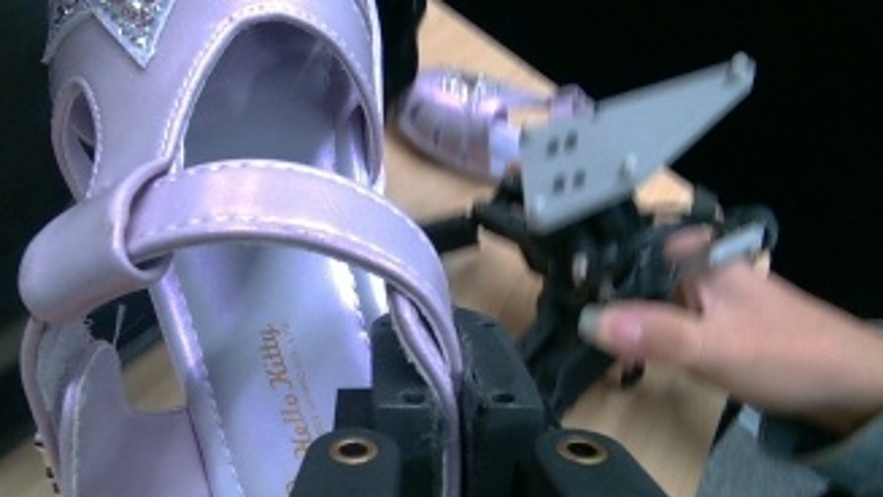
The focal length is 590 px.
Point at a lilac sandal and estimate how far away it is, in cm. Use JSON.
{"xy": [457, 103], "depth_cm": 38.5}
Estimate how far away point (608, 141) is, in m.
0.22
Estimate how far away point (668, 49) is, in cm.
72.8
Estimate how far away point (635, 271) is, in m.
0.25
